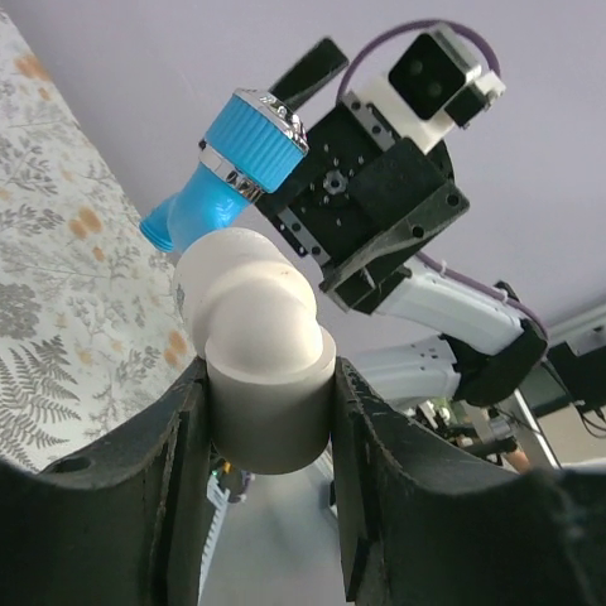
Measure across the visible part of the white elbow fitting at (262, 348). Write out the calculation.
True size: about 7.0 cm
Opposite edges: (231, 228), (294, 470)
Apparent size = sqrt((294 - 231)^2 + (470 - 228)^2) = 250 px
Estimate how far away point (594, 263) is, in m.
0.80
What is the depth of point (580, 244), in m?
0.79
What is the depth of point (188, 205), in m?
0.19
